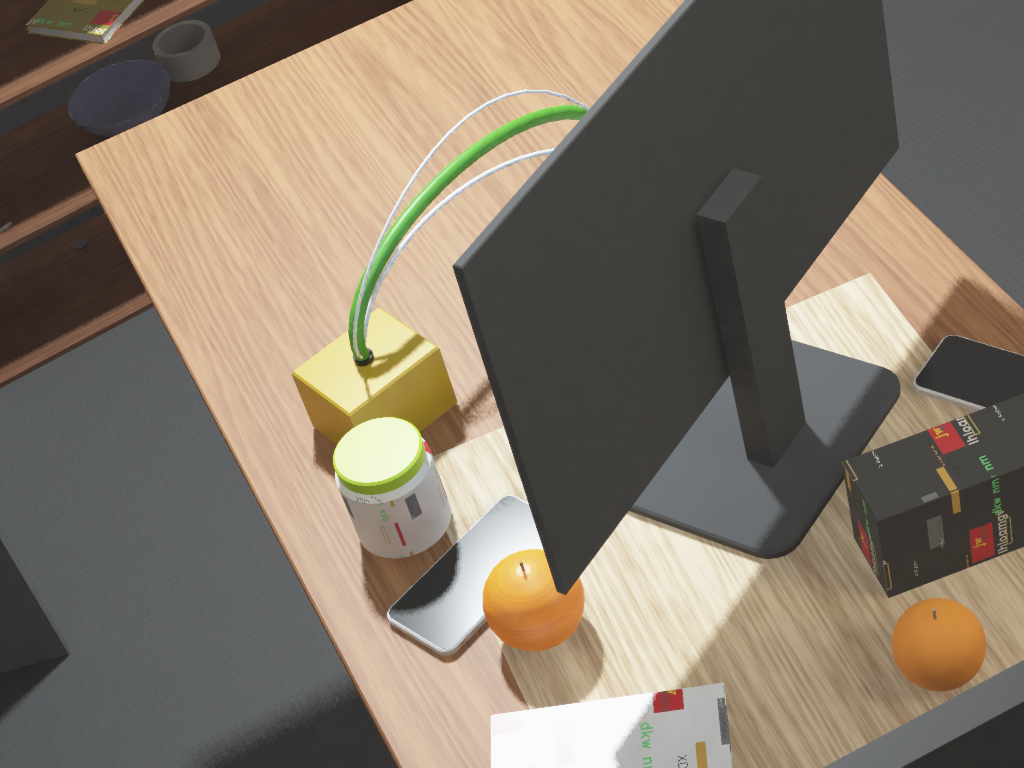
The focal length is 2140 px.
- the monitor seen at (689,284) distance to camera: 160 cm
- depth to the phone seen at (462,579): 174 cm
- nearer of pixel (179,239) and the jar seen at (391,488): The jar seen at (391,488)
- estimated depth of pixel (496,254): 137 cm
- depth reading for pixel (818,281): 190 cm
